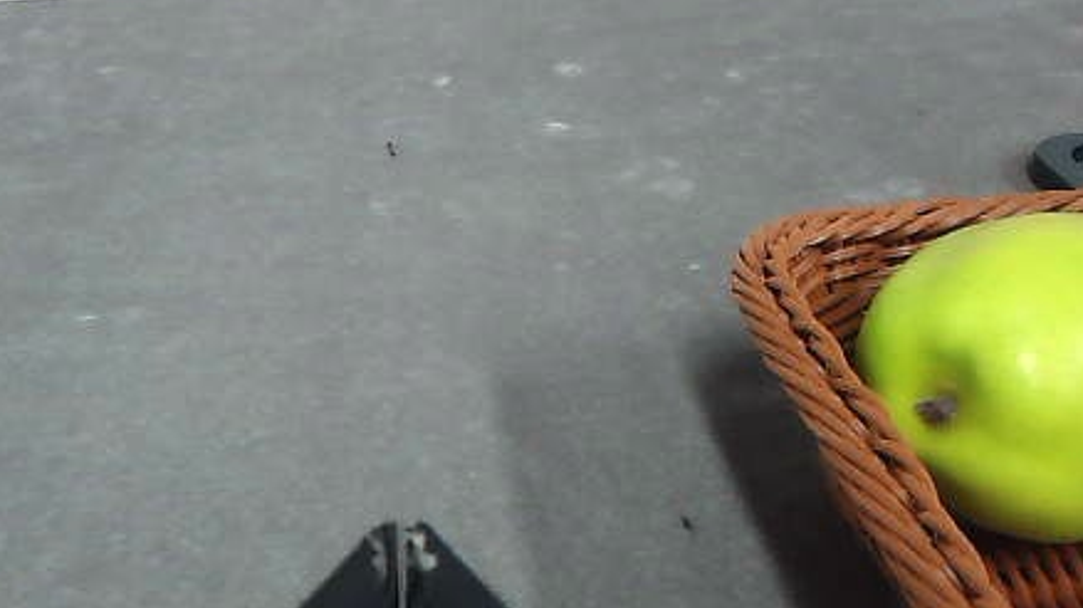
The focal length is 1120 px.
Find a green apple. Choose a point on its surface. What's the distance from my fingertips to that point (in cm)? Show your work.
Where the fingertips would meet: at (411, 604), depth ~ 12.3 cm
Green apple: at (1017, 344), depth ~ 22.9 cm
Forward = object depth - fingertip depth = 22.9 - 12.3 = 10.6 cm
Right of the fingertips ~ 12.4 cm
Down from the fingertips ~ -2.8 cm
Total distance = sqrt(forward**2 + right**2 + down**2) = sqrt(10.6**2 + 12.4**2 + (-2.8)**2) = 16.6 cm
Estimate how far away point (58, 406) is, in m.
0.358
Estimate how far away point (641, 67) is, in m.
0.562
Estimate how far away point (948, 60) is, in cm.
54.6
